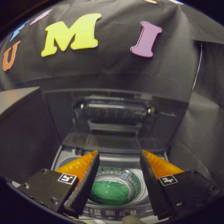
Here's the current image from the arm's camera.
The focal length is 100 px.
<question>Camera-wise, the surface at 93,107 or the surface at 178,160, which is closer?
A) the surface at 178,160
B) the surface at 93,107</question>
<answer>B</answer>
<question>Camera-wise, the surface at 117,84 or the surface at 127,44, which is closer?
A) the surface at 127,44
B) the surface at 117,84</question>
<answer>A</answer>
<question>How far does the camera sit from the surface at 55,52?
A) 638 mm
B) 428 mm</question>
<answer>B</answer>
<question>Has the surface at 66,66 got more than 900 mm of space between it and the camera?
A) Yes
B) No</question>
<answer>B</answer>
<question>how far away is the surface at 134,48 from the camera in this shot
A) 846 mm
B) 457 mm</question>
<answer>B</answer>
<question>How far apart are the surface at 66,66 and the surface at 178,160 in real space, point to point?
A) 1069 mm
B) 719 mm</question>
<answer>A</answer>
